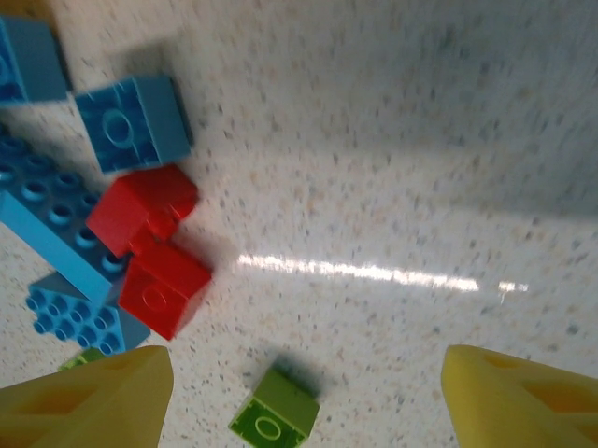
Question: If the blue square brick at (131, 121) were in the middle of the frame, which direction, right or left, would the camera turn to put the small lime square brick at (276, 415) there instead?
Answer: right

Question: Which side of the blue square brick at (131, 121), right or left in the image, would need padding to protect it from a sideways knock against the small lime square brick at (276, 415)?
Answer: right

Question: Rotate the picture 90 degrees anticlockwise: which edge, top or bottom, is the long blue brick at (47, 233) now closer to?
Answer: bottom

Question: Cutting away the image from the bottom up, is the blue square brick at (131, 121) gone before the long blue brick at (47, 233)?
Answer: no

